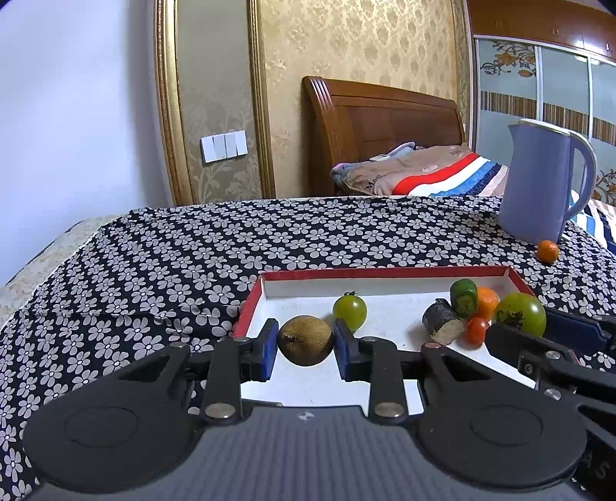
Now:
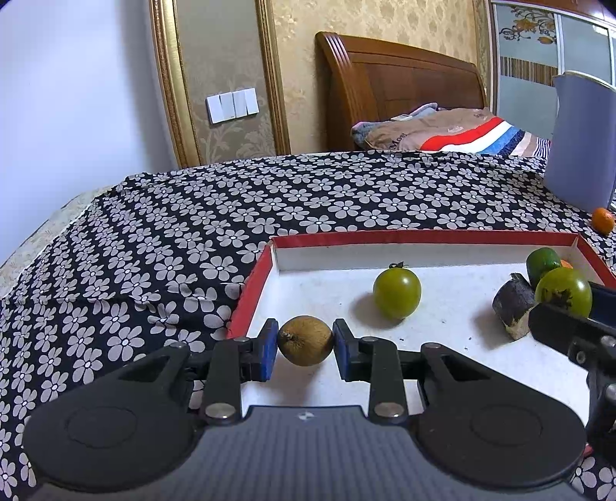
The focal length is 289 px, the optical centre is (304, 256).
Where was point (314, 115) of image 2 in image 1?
[298, 155]
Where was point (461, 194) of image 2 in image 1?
[416, 235]
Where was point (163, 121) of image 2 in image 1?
[161, 158]
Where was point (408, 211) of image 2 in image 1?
[369, 251]
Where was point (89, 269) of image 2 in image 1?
[107, 290]
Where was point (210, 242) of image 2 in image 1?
[211, 273]
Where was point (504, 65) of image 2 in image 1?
[484, 100]
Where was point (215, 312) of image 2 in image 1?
[220, 325]
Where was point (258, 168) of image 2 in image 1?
[248, 210]
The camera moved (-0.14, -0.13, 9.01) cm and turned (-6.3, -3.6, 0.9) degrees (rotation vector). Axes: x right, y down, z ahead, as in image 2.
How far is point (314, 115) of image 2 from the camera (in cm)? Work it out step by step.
Same point in image 1: (298, 155)
Lens distortion: too large to triangulate
Depth by eye ≈ 107.7 cm
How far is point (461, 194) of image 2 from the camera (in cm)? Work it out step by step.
Same point in image 1: (416, 235)
Lens distortion: too large to triangulate
Depth by eye ≈ 35.4 cm
